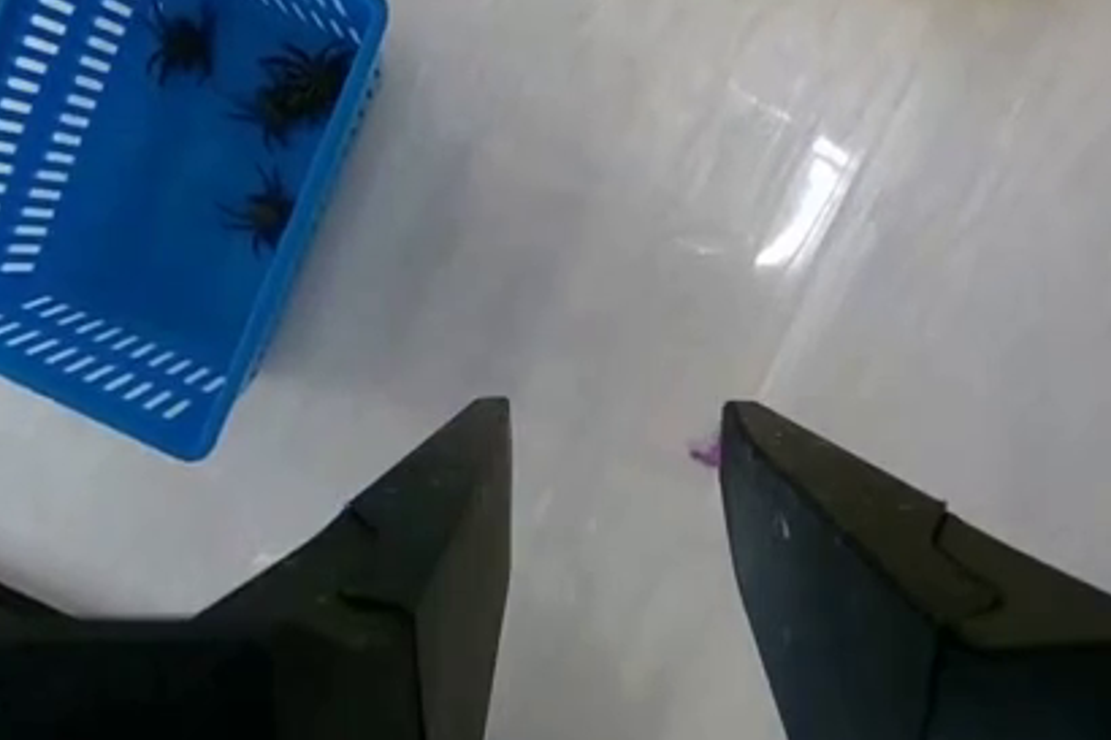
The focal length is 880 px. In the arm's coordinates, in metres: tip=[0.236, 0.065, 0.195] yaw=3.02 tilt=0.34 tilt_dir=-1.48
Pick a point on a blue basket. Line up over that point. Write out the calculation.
Blue basket: pixel (107, 239)
Spot straight below the gripper: (613, 330)
Gap right in the image: about -0.182 m
Gap up in the image: about 0.033 m
Image right, in the arm's axes = (cos(yaw), sin(yaw)) = (cos(3.02), sin(3.02)) = (-0.993, 0.121)
Image up, in the arm's axes = (-sin(yaw), cos(yaw)) = (-0.121, -0.993)
Move = gap right * image right + gap up * image up = -0.182 * (-0.993, 0.121) + 0.033 * (-0.121, -0.993) = (0.177, -0.055) m
New position = tip + move = (0.236, 0.065) + (0.177, -0.055) = (0.413, 0.010) m
Length of the move = sqrt(0.177^2 + (-0.055)^2) = 0.185 m
Lined up already (within 0.02 m)? 0.185 >= 0.02, so no
